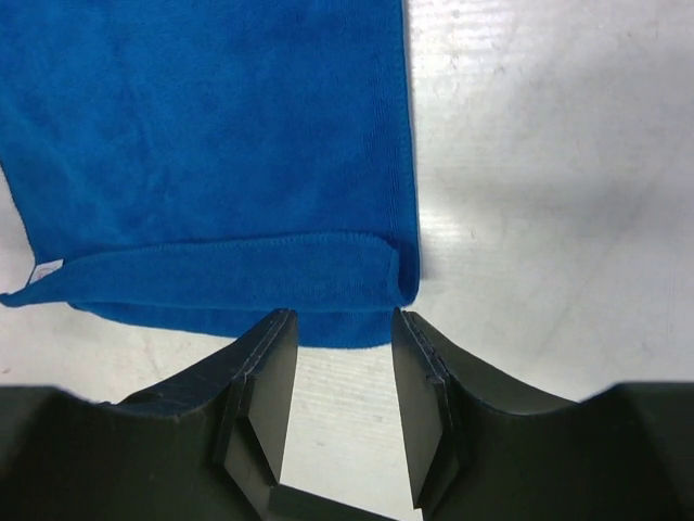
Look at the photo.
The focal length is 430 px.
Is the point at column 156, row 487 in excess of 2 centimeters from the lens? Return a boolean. true
